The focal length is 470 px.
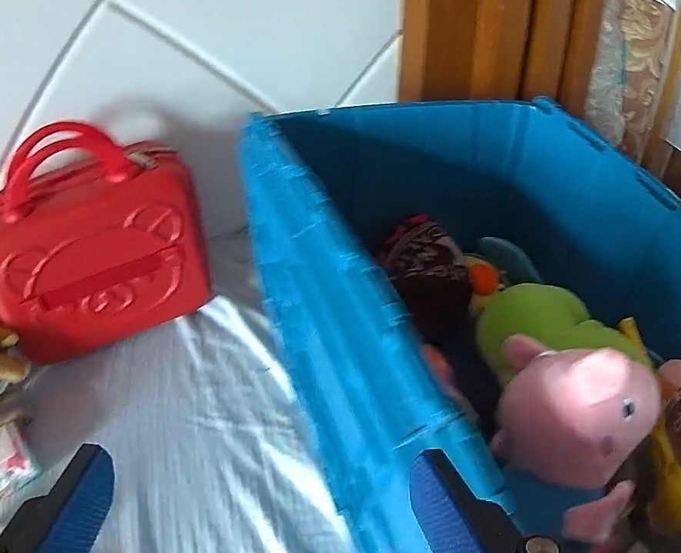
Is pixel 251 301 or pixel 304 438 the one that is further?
pixel 251 301

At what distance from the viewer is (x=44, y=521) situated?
0.069 m

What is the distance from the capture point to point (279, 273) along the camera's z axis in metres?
0.412

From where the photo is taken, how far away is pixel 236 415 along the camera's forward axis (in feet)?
1.756

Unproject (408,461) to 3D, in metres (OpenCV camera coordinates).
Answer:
(0.035, 0.088, 0.216)

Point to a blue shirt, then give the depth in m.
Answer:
[538,501], 0.245 m

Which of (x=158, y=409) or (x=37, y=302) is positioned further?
(x=158, y=409)

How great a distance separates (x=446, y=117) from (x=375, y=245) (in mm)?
185

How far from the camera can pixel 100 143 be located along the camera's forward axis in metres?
0.471

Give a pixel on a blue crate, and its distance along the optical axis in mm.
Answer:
(328, 300), 292 mm

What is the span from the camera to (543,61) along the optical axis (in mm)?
751

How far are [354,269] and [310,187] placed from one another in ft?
0.300

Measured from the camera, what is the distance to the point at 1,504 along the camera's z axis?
39.9cm

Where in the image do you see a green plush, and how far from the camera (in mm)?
(536, 312), 409 mm

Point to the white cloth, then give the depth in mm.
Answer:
[198, 500], 450 mm

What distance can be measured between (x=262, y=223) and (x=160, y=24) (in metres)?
0.337

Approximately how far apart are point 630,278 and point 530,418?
323 millimetres

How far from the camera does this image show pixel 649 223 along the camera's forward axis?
44.3 cm

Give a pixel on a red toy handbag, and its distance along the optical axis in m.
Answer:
(87, 262), 0.494 m

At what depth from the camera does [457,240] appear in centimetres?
65.1

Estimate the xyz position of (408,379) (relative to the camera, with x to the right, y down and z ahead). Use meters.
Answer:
(0.034, 0.050, 0.230)
